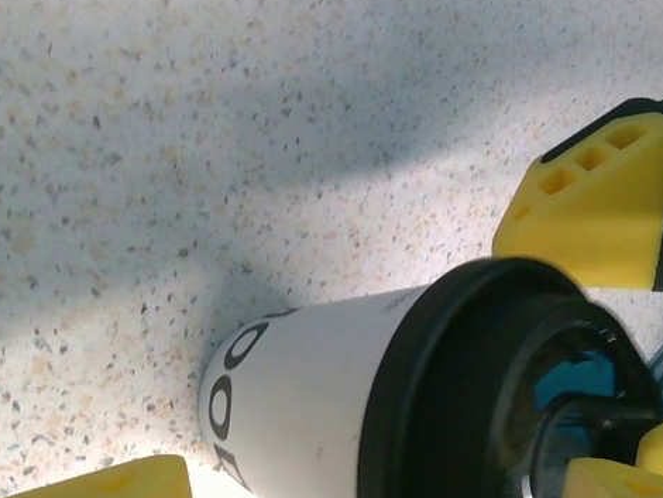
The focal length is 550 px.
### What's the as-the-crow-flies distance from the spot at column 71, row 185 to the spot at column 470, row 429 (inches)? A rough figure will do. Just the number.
5

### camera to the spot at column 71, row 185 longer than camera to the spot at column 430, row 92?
No

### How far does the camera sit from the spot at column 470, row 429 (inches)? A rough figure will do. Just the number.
4

